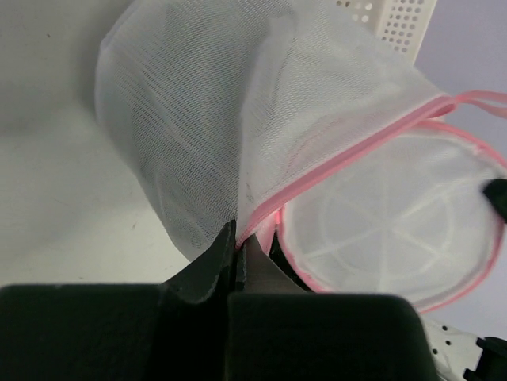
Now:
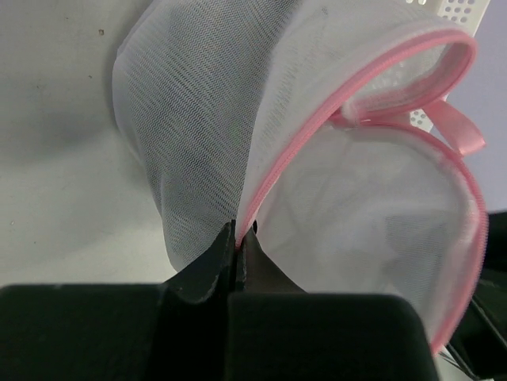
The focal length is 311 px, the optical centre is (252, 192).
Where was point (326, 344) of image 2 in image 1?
on the gripper
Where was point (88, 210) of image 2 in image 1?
[44, 177]
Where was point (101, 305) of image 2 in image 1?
on the gripper
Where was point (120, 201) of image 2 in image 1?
[79, 171]
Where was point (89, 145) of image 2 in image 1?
[47, 108]
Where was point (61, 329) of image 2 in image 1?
on the gripper
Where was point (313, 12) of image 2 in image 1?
out of view
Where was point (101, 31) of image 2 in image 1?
out of view
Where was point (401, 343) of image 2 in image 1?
on the gripper
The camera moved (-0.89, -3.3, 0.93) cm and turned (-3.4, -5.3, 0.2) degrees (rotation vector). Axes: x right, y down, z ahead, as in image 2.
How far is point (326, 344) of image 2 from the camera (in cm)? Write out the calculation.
Match in image 1: it moves with the camera, so can't triangulate
Depth by eye ≈ 3.0 cm
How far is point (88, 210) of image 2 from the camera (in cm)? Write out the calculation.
Match in image 1: (44, 177)
Lens distortion: small
With the camera's turn undone = (44, 177) rotated by (3.4, 5.3, -0.2) degrees = (82, 160)
Parallax in y = 160 - 210 = -50 px
Pixels from centre = 160 - 192 = -32 px
Depth = (focal length × move down - pixels from centre × move ahead) / parallax = (311 × (-3.3) - (-32) × 0.93) / (-50) = (-1026.3 - (-29.76)) / (-50) = -996.54 / (-50) = 19.9 cm
